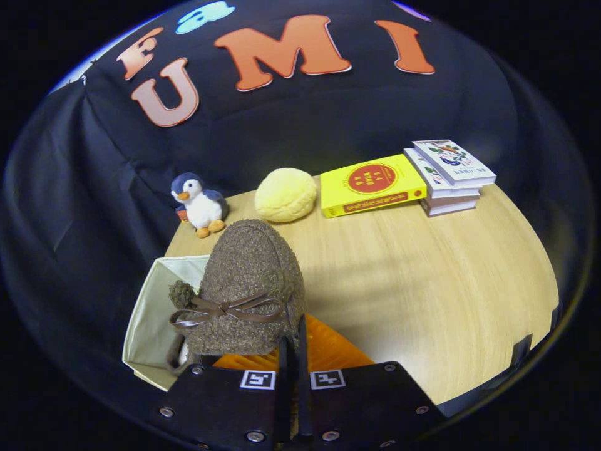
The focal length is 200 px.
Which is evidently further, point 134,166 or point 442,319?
point 134,166

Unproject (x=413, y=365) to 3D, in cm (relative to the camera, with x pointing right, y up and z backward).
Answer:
(18.5, -25.4, -21.5)

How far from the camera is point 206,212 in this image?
22.23 inches

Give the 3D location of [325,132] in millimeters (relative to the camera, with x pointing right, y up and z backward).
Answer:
(84, 348, -604)

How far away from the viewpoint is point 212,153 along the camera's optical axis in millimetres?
692

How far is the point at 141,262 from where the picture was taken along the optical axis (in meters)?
0.758

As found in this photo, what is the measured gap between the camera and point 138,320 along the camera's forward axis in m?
0.234

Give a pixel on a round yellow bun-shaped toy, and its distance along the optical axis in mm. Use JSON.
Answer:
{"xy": [285, 194], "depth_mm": 479}

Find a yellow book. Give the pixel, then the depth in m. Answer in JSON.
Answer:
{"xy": [373, 185], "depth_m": 0.483}

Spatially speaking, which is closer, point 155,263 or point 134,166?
point 155,263

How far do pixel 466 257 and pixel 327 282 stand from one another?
1.021ft

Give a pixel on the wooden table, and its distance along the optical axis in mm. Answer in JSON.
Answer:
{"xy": [420, 282], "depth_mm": 329}

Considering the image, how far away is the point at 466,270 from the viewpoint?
30.3cm

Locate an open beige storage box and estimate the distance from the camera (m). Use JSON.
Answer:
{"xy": [154, 313], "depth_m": 0.277}

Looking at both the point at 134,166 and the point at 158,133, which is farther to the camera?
the point at 134,166

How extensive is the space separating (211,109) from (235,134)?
0.468ft

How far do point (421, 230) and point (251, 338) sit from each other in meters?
0.439

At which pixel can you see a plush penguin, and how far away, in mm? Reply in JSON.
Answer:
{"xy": [201, 203], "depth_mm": 552}

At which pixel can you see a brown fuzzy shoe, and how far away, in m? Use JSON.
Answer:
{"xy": [251, 275], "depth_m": 0.131}

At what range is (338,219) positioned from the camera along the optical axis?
0.502 m

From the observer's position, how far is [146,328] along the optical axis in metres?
0.243

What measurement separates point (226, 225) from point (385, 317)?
1.731 feet

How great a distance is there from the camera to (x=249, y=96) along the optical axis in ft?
1.668
